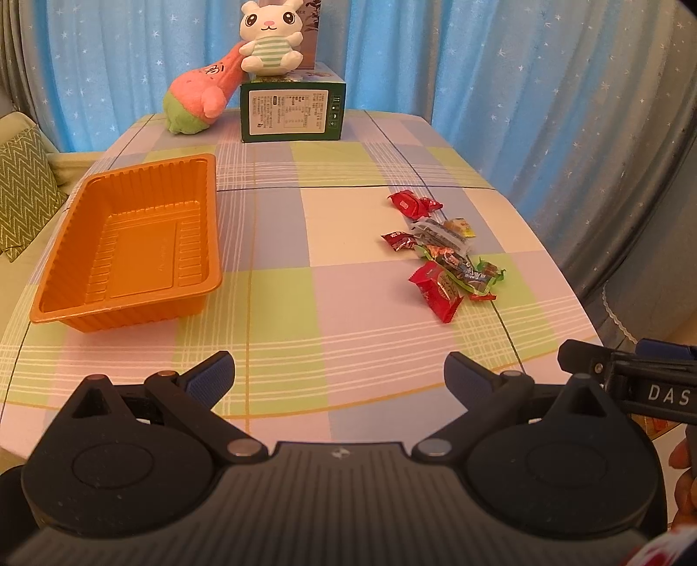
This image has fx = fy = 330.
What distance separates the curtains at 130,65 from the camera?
Estimated at 76.3 centimetres.
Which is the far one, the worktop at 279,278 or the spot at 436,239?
It's the spot at 436,239.
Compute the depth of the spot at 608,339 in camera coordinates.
About 96.0 centimetres from the camera.
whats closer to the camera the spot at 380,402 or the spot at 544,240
The spot at 380,402 is closest.
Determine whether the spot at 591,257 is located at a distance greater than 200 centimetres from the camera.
no
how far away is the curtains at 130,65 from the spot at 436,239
About 113.2 centimetres apart.
